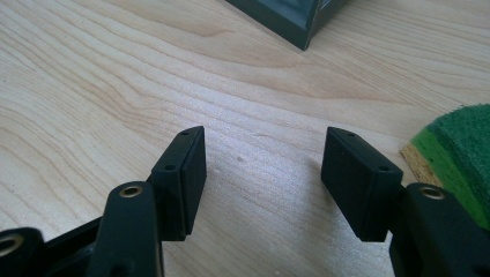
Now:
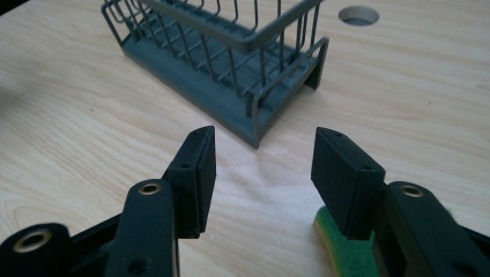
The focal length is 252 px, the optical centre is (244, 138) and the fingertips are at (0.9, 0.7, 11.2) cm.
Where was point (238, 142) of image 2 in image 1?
[278, 41]
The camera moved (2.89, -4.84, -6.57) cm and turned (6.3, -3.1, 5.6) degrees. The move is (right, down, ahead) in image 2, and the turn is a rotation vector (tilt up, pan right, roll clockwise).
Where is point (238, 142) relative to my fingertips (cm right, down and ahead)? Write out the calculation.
In image 1: (278, 41)
Lens distortion: small
Corrected for the turn = (278, 41) rotated by (-6.3, 3.1, -5.6) degrees = (282, 68)
Disparity in y = 68 − 142 = -74 px
Pixels from centre = 68 − 138 = -70 px
Depth = (focal length × move down − pixels from centre × move ahead) ÷ disparity = (252 × (-4.84) − (-70) × (-6.57)) ÷ (-74) = (-1219.68 − 459.9) ÷ (-74) = -1679.58 ÷ (-74) = 22.7 cm
Right of the camera = (x − centre x) × depth ÷ focal length = (238 − 244) × 22.7 ÷ 252 = -0.5 cm
Down from the camera = (y − centre y) × depth ÷ focal length = (142 − 138) × 22.7 ÷ 252 = 0.4 cm
From the fingertips = (right, down, depth) − fingertips = (-0.5, 0.4, 22.7) − (0.9, 0.7, 11.2) = (-1.4, -0.3, 11.5) cm
Between the fingers? no
